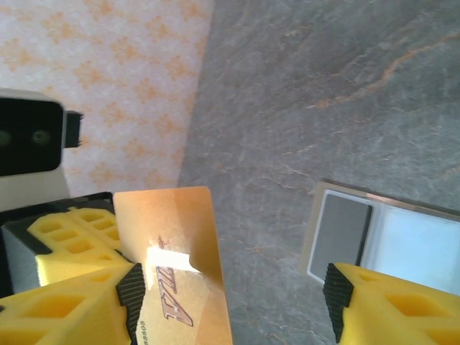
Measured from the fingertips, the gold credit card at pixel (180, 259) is 0.021 metres away.
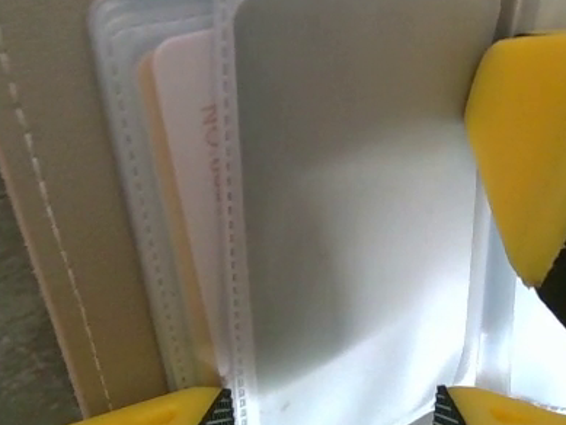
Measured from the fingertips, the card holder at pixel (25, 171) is 0.059 metres away.
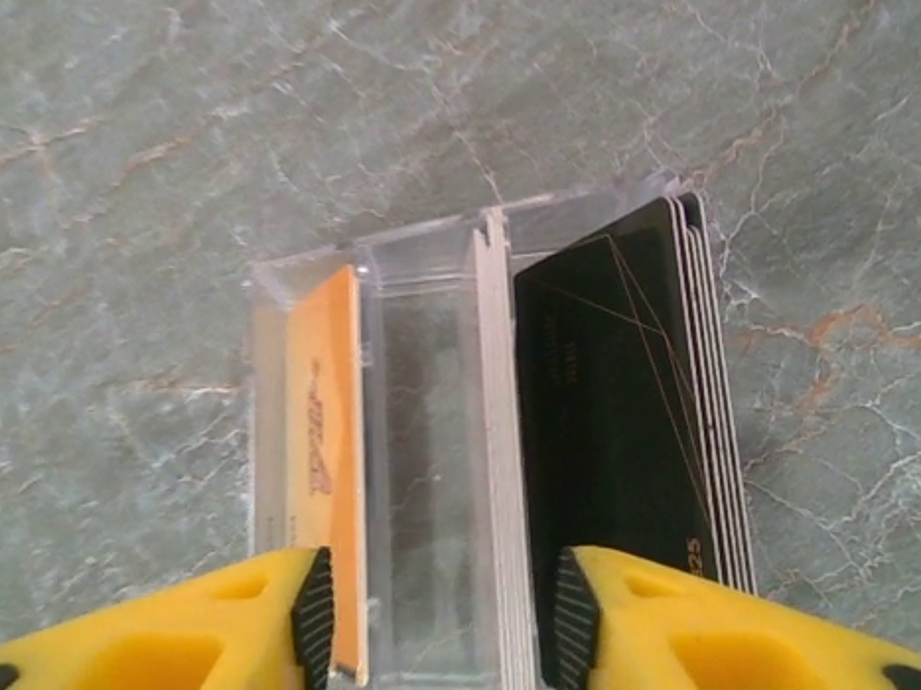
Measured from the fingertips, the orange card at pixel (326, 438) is 0.082 metres away.
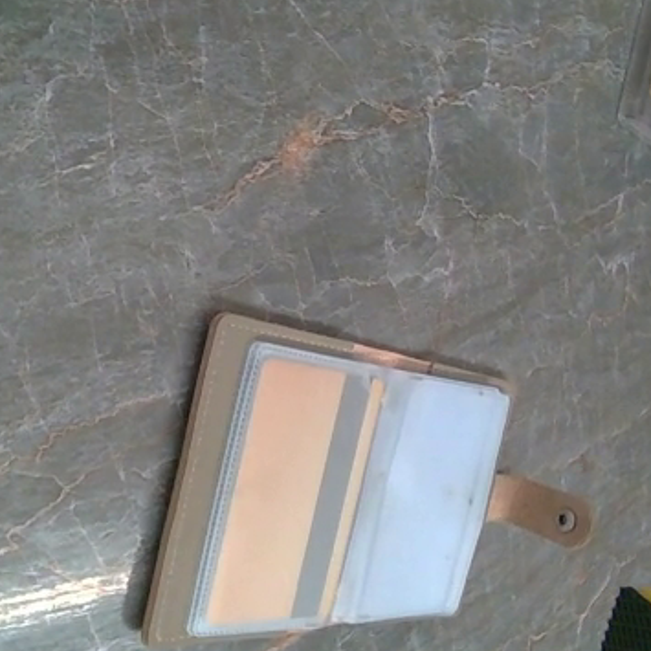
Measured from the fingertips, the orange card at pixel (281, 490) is 0.140 metres away.
